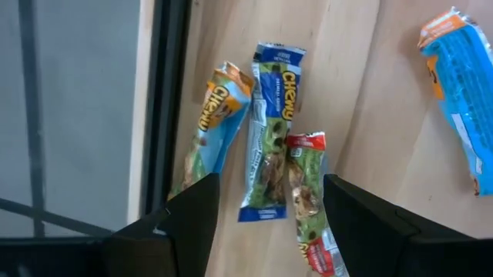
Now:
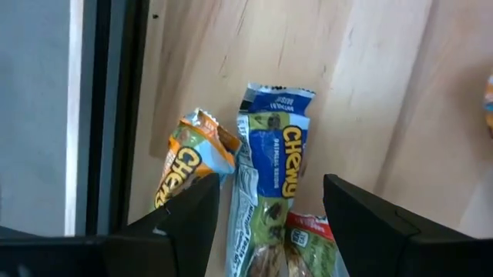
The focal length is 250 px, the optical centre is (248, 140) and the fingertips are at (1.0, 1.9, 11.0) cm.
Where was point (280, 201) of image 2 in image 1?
[281, 121]
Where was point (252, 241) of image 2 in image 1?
[263, 152]
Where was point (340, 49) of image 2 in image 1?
[322, 20]
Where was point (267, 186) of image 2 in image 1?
[272, 109]
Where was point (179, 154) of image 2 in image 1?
[214, 90]
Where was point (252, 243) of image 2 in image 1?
[263, 153]
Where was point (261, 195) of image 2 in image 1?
[268, 117]
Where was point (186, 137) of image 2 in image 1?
[218, 80]
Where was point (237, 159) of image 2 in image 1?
[252, 94]
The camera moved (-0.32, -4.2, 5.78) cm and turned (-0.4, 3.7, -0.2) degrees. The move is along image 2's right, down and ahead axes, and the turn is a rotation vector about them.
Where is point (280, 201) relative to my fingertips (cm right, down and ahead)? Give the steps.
Match in image 1: (281, 121)
Lens distortion: small
With the camera's turn undone = (281, 121) rotated by (0.4, -3.7, 0.2) degrees = (265, 119)
Shift in y = 119 - 201 = -82 px
Pixels from centre = 119 - 140 = -21 px
Depth = (focal length * move down - pixels from centre * move ahead) / shift = (250 * (-4.2) - (-21) * 5.78) / (-82) = (-1050 - (-121.38)) / (-82) = -928.62 / (-82) = 11.3 cm
Right of the camera = (x - centre x) * depth / focal length = (280 - 248) * 11.3 / 250 = 1.4 cm
Down from the camera = (y - centre y) * depth / focal length = (201 - 140) * 11.3 / 250 = 2.8 cm
Offset = (right, down, depth) - fingertips = (1.4, 2.8, 11.3) - (1.0, 1.9, 11.0) = (0.4, 0.9, 0.3) cm
Between the fingers? yes
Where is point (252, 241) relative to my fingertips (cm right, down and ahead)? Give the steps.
Match in image 1: (263, 152)
Lens distortion: small
With the camera's turn undone = (263, 152) rotated by (0.4, -3.7, 0.2) degrees = (247, 150)
Shift in y = 150 - 241 = -91 px
Pixels from centre = 150 - 140 = 10 px
Depth = (focal length * move down - pixels from centre * move ahead) / shift = (250 * (-4.2) - 10 * 5.78) / (-91) = (-1050 - 57.8) / (-91) = -1107.8 / (-91) = 12.2 cm
Right of the camera = (x - centre x) * depth / focal length = (252 - 248) * 12.2 / 250 = 0.2 cm
Down from the camera = (y - centre y) * depth / focal length = (241 - 140) * 12.2 / 250 = 4.9 cm
Offset = (right, down, depth) - fingertips = (0.2, 4.9, 12.2) - (1.0, 1.9, 11.0) = (-0.8, 3.0, 1.2) cm
Between the fingers? no
